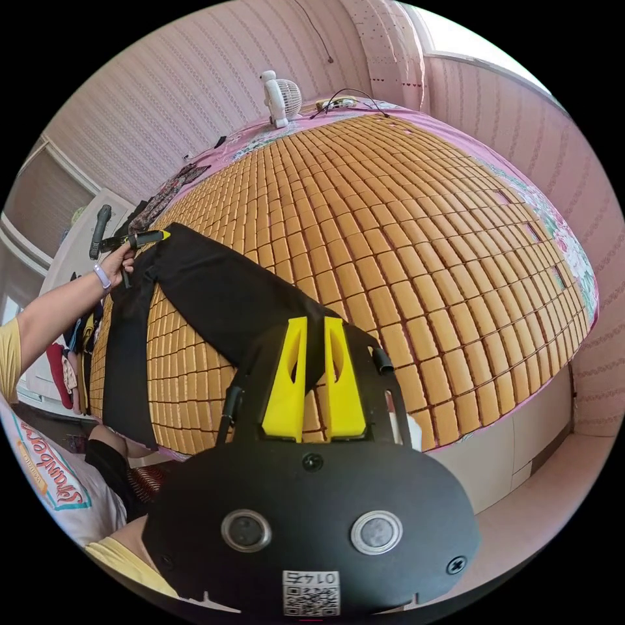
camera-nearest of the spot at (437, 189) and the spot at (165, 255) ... spot at (437, 189)
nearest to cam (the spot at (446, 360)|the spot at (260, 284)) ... spot at (446, 360)
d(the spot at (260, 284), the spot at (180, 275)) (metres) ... 0.199
